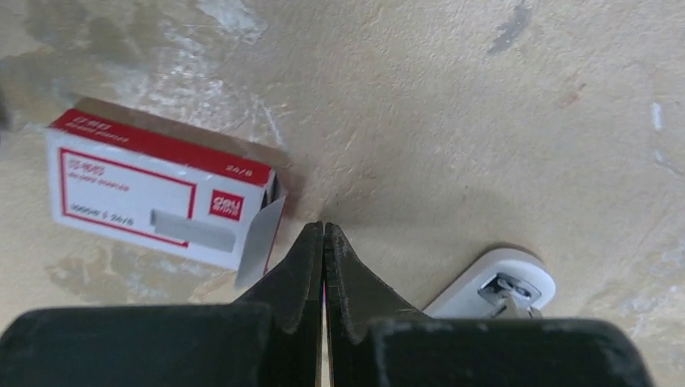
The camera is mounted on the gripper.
Q: Between the surface at 561,226 and the surface at 654,125, which is at greater depth?
A: surface at 561,226
Q: Which one is farther, camera-wise: the surface at 516,44 or the surface at 310,283?
A: surface at 516,44
Q: From where this photo was taken, how far away is the surface at 552,17, in meters? A rough figure will do. Leave out the unit.
A: 0.12
